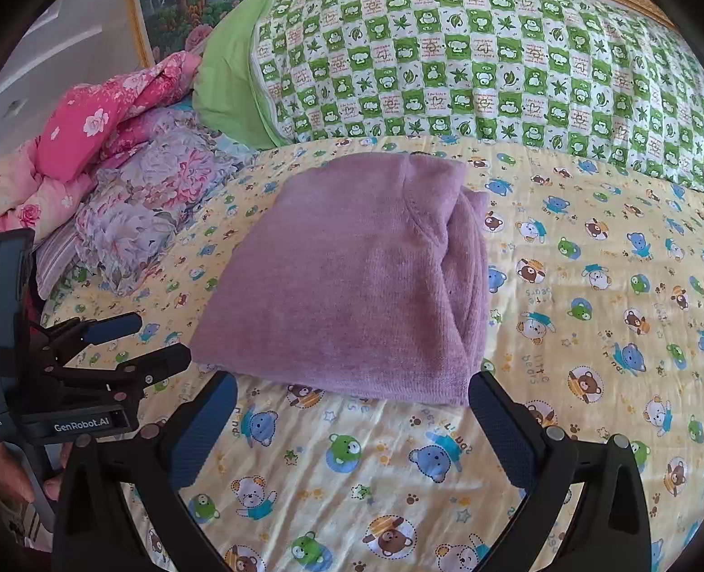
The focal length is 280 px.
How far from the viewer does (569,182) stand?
0.274 m

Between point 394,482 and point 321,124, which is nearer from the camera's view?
point 394,482

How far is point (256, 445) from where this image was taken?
0.564ft

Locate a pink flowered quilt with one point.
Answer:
(106,116)

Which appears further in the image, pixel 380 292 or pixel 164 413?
pixel 164 413

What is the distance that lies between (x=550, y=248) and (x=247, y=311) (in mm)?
300

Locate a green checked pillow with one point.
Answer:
(490, 71)

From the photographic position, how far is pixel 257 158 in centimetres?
57.3

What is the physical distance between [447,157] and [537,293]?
9.53 inches

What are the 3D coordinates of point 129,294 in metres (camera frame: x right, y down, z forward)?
(-0.397, 0.012, 0.382)

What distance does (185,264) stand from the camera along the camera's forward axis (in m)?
0.396

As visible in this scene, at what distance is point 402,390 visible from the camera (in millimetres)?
149

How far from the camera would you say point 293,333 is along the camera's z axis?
18.4 centimetres

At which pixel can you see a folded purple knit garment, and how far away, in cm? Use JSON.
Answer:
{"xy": [355, 284], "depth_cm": 18.6}

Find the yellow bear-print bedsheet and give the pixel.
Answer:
(603,284)

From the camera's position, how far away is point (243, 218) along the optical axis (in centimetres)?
43.6

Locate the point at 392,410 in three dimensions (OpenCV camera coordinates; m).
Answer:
(0.028, 0.087, 0.179)

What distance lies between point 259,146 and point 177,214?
0.846 ft

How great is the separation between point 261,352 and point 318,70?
48.9 cm

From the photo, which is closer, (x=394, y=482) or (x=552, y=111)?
(x=394, y=482)

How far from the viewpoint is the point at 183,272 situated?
14.91 inches
